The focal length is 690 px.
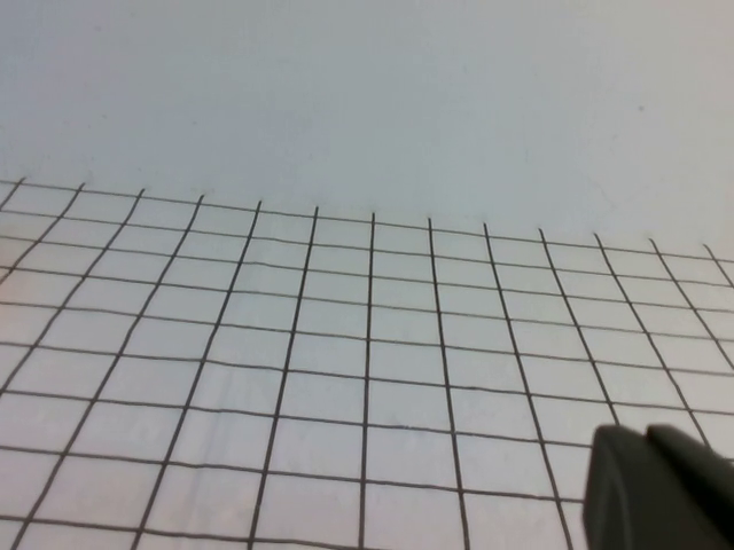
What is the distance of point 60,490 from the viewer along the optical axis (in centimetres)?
30.3

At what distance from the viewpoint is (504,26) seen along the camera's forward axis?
0.46 metres

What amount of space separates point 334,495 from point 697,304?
0.31 m

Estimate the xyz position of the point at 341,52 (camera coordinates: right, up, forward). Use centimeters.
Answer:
(-1.1, 15.6, 46.8)

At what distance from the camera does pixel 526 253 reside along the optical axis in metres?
0.51

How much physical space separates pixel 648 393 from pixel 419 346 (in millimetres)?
134

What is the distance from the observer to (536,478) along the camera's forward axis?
34.0 centimetres

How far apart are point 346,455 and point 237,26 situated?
29.1cm

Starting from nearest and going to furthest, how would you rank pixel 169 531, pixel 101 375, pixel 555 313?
pixel 169 531 → pixel 101 375 → pixel 555 313

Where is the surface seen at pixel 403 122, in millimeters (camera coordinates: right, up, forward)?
(32, 115, 496)

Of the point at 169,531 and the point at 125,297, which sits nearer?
the point at 169,531

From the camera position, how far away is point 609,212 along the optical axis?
53.9 cm

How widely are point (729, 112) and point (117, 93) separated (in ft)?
1.41

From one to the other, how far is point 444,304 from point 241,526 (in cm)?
20.5

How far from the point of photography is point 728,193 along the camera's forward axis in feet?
1.74

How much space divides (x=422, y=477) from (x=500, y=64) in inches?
11.30

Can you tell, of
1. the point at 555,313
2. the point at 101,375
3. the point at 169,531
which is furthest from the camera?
the point at 555,313

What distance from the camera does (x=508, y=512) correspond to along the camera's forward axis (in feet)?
1.05

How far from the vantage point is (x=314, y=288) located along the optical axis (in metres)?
0.45

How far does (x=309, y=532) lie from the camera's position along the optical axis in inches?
11.82

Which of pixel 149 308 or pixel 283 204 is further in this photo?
pixel 283 204

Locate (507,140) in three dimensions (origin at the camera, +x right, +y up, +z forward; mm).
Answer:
(109, 104, 504)
